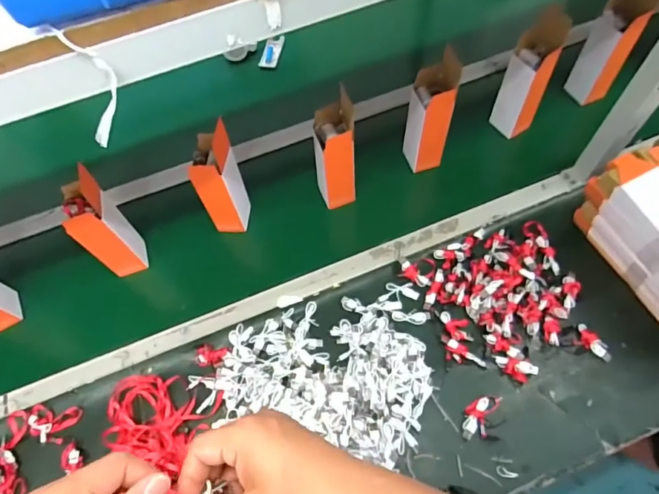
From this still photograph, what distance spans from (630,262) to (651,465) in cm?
93.9

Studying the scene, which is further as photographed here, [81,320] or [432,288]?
[81,320]

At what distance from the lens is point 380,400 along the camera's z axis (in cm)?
67.2

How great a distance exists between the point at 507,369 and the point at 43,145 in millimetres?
1089

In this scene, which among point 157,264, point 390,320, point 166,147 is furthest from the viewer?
point 166,147

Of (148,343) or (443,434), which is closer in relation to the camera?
(443,434)

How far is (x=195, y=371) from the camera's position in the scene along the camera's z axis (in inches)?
29.57

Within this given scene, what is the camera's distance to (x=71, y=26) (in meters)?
0.329

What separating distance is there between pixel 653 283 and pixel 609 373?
0.156 meters

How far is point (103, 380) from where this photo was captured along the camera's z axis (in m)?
0.759

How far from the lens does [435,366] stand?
2.433 ft

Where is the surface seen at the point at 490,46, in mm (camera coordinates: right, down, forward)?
(530, -659, 1479)

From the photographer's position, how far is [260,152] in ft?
3.138

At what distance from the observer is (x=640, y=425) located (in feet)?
2.246

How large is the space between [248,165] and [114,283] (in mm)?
423

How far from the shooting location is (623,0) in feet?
2.658

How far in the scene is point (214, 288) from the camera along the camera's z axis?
3.431 ft

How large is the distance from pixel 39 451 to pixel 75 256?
0.430 metres

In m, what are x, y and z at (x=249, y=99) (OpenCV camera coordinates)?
(-0.208, -0.386, 1.176)

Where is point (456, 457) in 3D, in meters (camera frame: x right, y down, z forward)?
(0.190, 0.314, 0.672)

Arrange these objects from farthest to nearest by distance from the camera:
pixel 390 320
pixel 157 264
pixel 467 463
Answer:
pixel 157 264 → pixel 390 320 → pixel 467 463

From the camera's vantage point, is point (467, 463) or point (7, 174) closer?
point (467, 463)

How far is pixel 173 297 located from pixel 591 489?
4.327 ft
